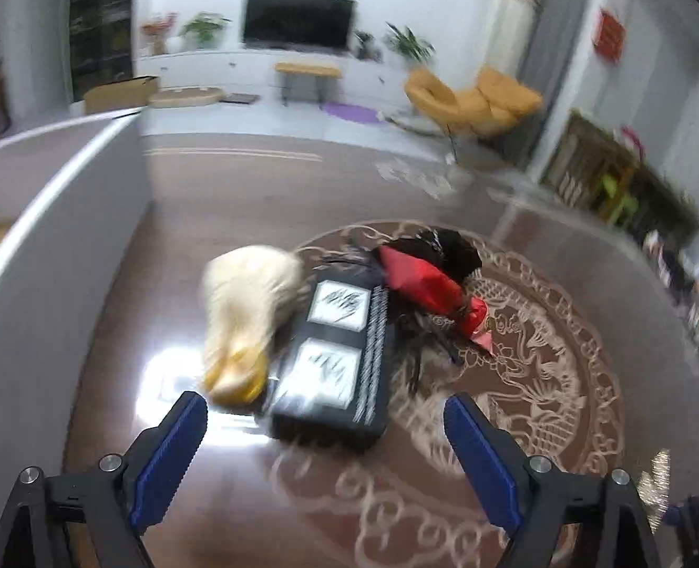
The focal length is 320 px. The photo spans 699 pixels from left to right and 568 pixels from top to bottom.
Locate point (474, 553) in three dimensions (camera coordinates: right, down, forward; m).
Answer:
(0.077, 0.152, 0.128)

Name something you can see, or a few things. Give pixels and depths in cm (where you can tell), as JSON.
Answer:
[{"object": "black cloth", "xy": [452, 251], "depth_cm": 25.7}, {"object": "red packet", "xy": [431, 285], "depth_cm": 19.5}, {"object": "white open-topped bin", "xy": [42, 206]}]

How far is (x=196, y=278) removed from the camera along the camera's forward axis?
8.73 inches

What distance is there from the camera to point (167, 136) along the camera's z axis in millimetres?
389

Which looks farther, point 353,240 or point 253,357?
point 353,240

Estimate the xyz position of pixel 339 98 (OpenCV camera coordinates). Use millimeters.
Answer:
(-56, -1547, 2379)

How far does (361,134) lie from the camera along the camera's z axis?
6.607ft

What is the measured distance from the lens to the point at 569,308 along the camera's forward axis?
30.8 centimetres

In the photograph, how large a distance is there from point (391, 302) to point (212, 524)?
0.534 feet

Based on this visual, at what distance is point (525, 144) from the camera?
2153 millimetres

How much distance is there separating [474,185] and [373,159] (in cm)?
16.4

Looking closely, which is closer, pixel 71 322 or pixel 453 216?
pixel 71 322

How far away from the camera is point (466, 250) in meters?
0.26

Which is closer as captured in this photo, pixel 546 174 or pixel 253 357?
pixel 253 357

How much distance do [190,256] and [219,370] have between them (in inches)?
4.85

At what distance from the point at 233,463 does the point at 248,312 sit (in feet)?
0.27

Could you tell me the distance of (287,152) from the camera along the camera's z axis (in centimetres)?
39.8

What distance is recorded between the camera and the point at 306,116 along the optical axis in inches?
81.67
